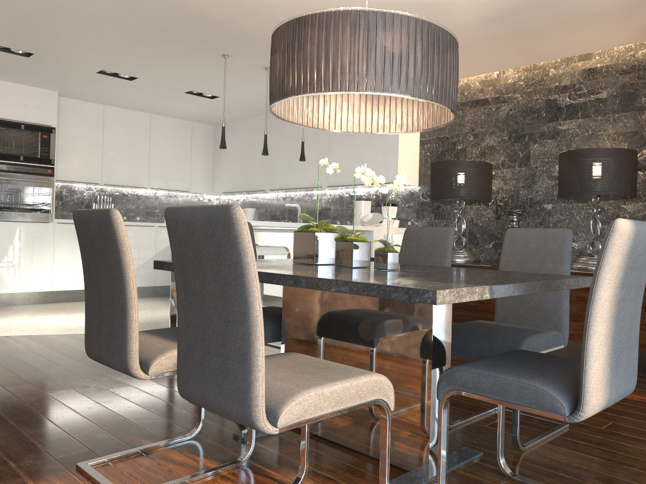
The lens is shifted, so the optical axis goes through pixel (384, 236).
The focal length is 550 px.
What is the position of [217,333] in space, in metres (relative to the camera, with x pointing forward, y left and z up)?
(1.44, 0.43, -0.25)

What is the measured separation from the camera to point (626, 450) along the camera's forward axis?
94.5 inches

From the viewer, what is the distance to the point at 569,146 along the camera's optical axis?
497 cm

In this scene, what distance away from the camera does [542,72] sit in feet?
16.9

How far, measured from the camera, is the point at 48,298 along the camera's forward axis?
6527 mm

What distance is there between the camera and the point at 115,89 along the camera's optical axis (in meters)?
6.37

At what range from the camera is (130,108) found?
24.1ft

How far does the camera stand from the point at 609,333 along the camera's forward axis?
5.14ft

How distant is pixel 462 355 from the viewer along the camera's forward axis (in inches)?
98.2

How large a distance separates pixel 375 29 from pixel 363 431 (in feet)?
5.13

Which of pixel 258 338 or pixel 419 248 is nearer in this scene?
pixel 258 338

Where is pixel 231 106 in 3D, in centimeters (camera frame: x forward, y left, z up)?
(702, 193, 165)

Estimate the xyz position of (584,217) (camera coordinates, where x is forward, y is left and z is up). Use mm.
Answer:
(4866, -1758, 165)

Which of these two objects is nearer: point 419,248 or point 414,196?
point 419,248

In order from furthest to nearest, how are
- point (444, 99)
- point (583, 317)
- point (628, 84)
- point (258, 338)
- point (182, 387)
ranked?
1. point (628, 84)
2. point (583, 317)
3. point (444, 99)
4. point (182, 387)
5. point (258, 338)

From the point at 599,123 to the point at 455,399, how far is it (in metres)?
2.93

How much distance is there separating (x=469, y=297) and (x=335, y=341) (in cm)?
97

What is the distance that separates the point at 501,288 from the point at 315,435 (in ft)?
4.15

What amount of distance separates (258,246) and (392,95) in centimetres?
240

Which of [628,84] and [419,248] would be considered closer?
[419,248]

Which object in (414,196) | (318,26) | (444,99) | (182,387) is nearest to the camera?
(182,387)

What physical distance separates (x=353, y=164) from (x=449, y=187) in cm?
158

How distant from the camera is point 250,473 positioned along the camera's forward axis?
2067mm
